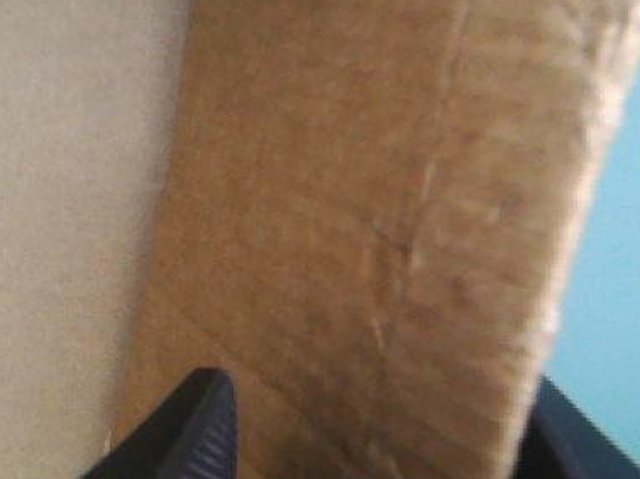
> Which of these two is further from the camera: the spot at pixel (618,417), the spot at pixel (359,418)?
the spot at pixel (618,417)
> Which of these two is further from the camera: the spot at pixel (603,286), the spot at pixel (231,156)?
the spot at pixel (603,286)
> Which of these two is further from the camera: the spot at pixel (129,271), the spot at pixel (246,222)?
the spot at pixel (129,271)
> How far from the camera would you say the spot at pixel (628,298) is?
0.207 m
> What's the distance between the spot at pixel (231,156) and the spot at pixel (129,271)?
0.055 m
> what's the real distance the spot at pixel (603,286) to the spot at pixel (628,298)
0.008 m
> Measure the spot at pixel (246,222) to the spot at pixel (359,418), straight line.
0.044 m
